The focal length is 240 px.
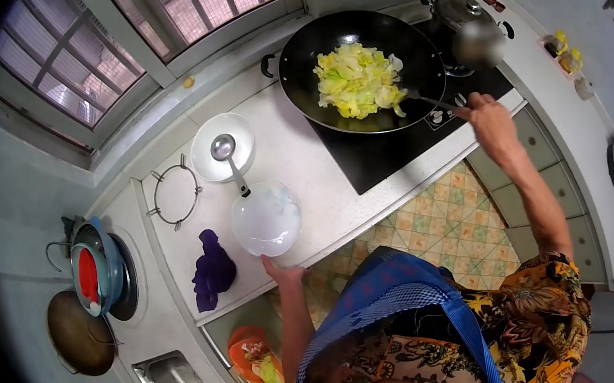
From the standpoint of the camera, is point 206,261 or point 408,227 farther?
point 408,227

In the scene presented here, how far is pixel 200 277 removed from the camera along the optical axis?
642 millimetres

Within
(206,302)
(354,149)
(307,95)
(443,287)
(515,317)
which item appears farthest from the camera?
(354,149)

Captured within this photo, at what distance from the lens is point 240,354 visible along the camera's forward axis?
2.267ft

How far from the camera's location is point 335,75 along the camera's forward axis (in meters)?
0.597

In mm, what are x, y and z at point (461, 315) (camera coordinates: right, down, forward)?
(149, 127, 180)

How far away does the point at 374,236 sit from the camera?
130.5 cm

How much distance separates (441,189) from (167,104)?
1455 millimetres

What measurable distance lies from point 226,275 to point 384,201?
0.489 m

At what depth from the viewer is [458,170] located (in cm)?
129.6

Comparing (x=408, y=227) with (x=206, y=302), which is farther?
(x=408, y=227)

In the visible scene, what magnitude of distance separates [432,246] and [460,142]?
824 mm

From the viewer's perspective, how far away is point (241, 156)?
2.289ft

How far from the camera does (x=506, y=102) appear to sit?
60.3 cm

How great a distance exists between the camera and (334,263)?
4.498 feet

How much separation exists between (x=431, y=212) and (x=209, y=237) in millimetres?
1191

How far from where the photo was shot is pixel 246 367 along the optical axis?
0.655 metres

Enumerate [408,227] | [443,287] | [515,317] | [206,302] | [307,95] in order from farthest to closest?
[408,227], [206,302], [307,95], [443,287], [515,317]

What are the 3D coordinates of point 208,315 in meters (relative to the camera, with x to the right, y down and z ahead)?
(-0.313, 0.379, 0.625)

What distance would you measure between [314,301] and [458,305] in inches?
49.73

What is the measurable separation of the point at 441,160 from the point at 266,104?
57.3cm

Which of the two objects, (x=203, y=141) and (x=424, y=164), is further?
(x=203, y=141)

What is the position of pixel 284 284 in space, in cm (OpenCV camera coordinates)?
(-5.3, 20.2, 49.7)
